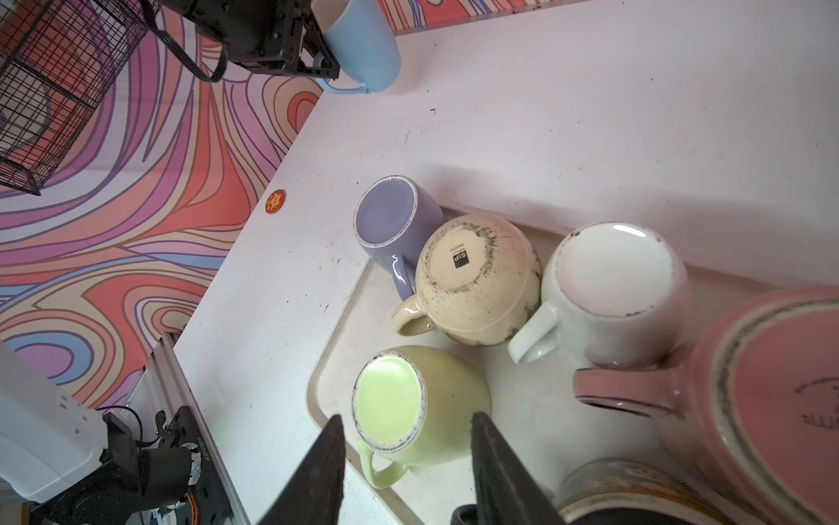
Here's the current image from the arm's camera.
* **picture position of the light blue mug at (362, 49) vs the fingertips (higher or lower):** higher
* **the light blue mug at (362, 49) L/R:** left
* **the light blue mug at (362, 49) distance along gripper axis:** 34.9 centimetres
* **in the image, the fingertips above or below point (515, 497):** above
